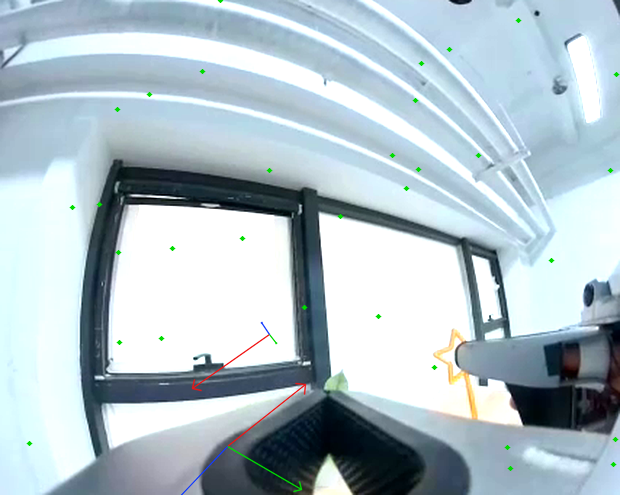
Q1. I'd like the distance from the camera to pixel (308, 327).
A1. Roughly 88.6 cm.

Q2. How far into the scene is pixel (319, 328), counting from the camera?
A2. Roughly 88.3 cm.

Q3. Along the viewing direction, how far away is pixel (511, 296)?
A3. Roughly 194.0 cm.

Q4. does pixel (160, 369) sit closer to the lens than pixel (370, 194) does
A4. Yes.

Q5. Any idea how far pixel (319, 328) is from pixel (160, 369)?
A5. Roughly 64.9 cm.

